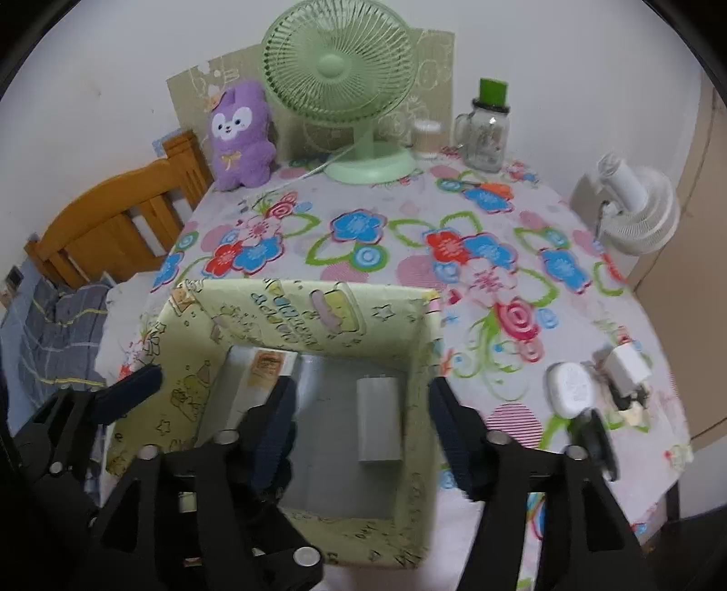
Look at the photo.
**Question:** Between point (148, 414) and point (476, 202), what's the distance? (Unit: centimeters) Leave out the unit.
**Answer:** 47.3

**Question:** Tell me the distance from the camera to point (136, 353). (Unit: centimeters) Leave out the unit.
**Answer:** 26.8

**Question:** Under 40cm from the camera, point (371, 473)? (yes/no)
**Answer:** Yes

**Question:** How far away does point (279, 469) sit from the point where this was shot? (Unit: centimeters) Leave out the unit.
**Answer:** 8.8

**Question:** In this picture, how far from the camera is point (476, 202)? (Unit: centimeters) Leave out the unit.
**Answer:** 38.5

**Question:** How far is point (438, 190) from me, looking through this camera? (Unit: centimeters) Leave out the unit.
**Answer:** 41.1

